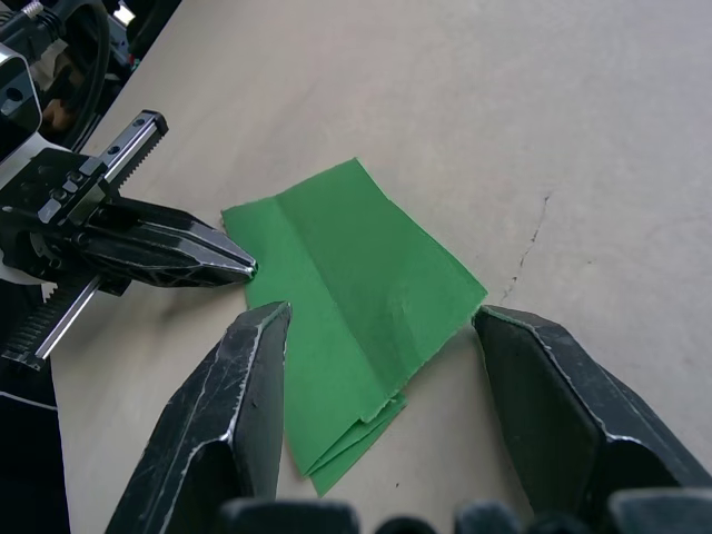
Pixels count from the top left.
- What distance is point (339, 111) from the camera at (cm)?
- 19.3 centimetres
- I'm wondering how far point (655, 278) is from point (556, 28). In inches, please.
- 3.5 inches
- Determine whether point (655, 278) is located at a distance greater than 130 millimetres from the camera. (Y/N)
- N
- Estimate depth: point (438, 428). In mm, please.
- 99 millimetres
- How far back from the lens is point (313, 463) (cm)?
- 11.3 centimetres
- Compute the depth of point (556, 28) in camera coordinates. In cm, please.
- 13.6 centimetres
